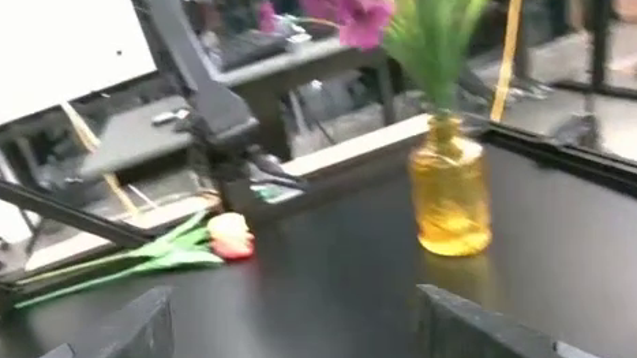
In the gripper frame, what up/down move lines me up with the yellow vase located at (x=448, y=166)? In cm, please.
down: 2.7
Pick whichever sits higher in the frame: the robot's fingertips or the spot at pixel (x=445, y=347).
the robot's fingertips
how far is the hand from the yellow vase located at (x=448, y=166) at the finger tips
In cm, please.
32.5
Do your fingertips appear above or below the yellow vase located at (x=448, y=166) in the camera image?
below
